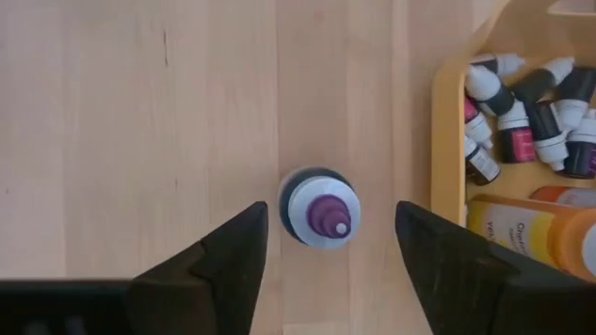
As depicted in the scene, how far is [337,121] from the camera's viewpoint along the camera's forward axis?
21.2 cm

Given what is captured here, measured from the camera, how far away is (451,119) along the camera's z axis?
177mm

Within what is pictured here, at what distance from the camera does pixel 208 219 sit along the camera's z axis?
0.205 metres

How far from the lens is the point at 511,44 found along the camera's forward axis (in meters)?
0.196

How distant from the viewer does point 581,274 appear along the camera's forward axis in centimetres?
14.1

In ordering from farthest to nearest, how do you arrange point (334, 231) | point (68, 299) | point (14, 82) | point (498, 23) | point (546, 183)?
point (546, 183) > point (14, 82) > point (498, 23) > point (334, 231) > point (68, 299)

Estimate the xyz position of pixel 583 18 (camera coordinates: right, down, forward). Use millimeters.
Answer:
(161, -84, 172)

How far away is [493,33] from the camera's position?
0.598 ft

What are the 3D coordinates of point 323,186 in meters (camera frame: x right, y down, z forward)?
(0.010, 0.007, 0.115)

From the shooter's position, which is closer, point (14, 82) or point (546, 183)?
point (14, 82)

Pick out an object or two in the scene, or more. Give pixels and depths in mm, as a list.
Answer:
- bottle (318, 209): 112 mm

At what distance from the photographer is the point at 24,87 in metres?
0.196

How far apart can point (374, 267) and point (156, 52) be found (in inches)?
8.21

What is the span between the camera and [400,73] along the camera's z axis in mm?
215

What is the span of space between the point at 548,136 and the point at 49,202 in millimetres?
335

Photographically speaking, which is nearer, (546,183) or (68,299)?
(68,299)

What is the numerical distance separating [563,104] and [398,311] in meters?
0.183

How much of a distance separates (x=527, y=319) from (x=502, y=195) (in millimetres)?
198
